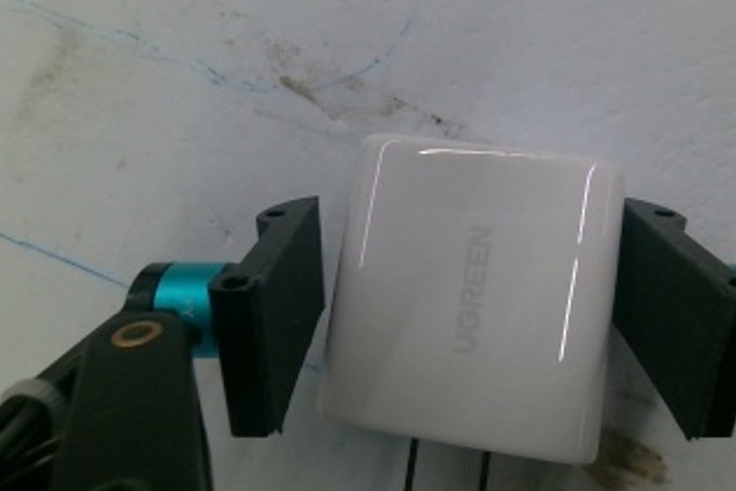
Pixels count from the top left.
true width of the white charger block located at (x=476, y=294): 43 mm
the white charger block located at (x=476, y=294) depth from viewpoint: 80 mm
